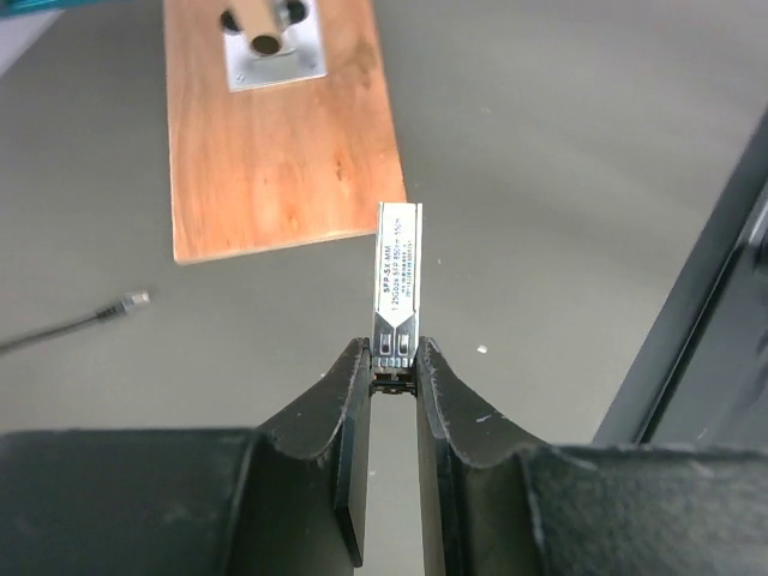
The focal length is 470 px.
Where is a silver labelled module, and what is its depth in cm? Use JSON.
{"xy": [399, 234], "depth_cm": 13.8}
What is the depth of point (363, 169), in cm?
45.2
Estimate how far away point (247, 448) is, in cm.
3.7
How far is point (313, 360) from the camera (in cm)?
41.8
